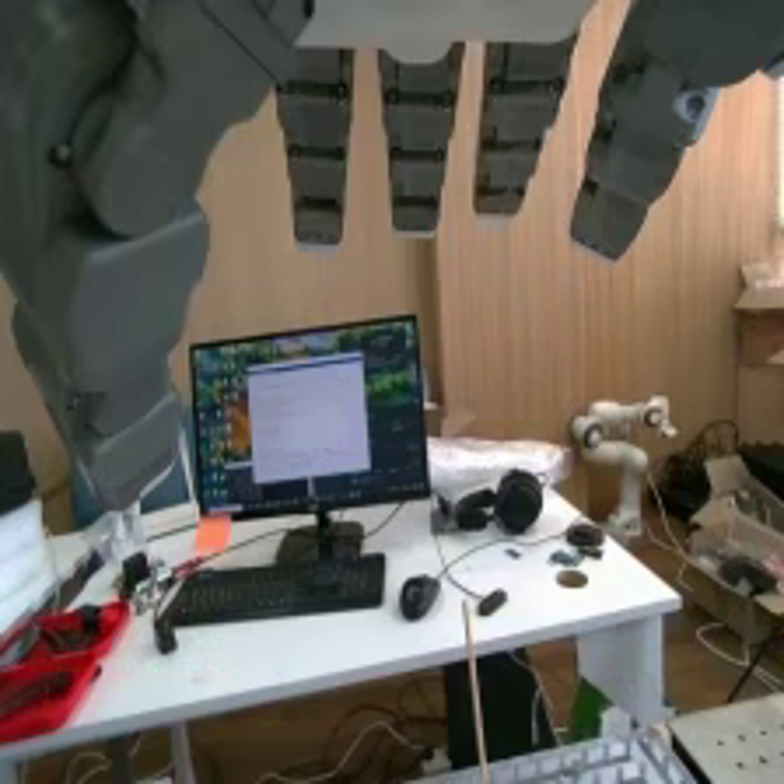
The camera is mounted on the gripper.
Where in 3D space is the monitor, relative to the camera? Use the camera axes x right, y down, z forward and give the answer in mm. Answer: [-195, 55, 1118]
